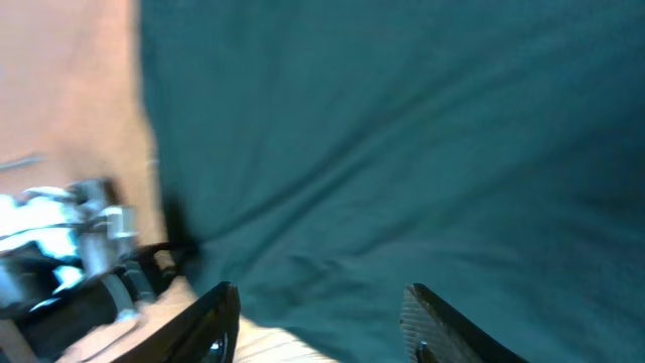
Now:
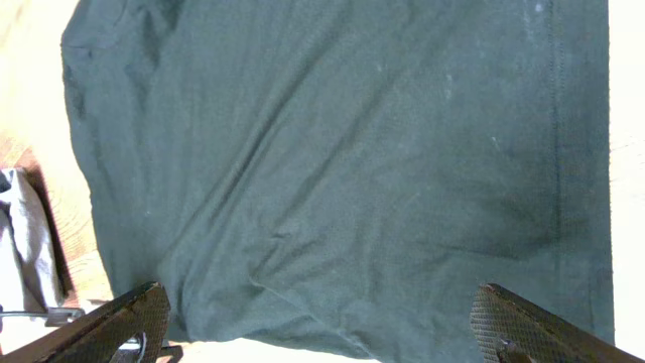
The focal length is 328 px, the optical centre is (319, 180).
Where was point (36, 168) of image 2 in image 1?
[110, 177]
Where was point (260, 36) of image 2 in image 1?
[295, 47]
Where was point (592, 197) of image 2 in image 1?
out of view
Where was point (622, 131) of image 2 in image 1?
out of view
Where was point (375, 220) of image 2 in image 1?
[427, 243]
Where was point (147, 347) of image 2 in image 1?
on the gripper
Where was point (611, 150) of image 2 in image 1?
out of view
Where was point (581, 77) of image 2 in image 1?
out of view
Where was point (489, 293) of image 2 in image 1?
on the gripper
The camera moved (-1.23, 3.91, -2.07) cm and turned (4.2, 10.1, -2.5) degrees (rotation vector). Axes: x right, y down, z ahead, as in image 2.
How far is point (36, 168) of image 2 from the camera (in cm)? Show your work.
Match in image 1: (110, 177)
Lens distortion: small
Without the rotation = (110, 177) rotated by (-4.2, -10.1, 2.5) degrees = (17, 191)
Parallax in y = 191 - 168 = 23 px
Pixels from centre = 191 - 180 = 11 px
Depth = (focal length · move down - pixels from centre · move ahead) / parallax = (328 · 3.91 - 11 · (-2.07)) / 23 = (1282.48 - (-22.77)) / 23 = 1305.25 / 23 = 56.8 cm
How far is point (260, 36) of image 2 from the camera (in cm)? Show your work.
Match in image 1: (295, 47)
Lens distortion: small
Without the rotation = (295, 47) rotated by (-4.2, -10.1, 2.5) degrees = (242, 69)
Parallax in y = 69 - 36 = 33 px
Pixels from centre = 69 - 180 = -111 px
Depth = (focal length · move down - pixels from centre · move ahead) / parallax = (328 · 3.91 - (-111) · (-2.07)) / 33 = (1282.48 - 229.77) / 33 = 1052.71 / 33 = 31.9 cm
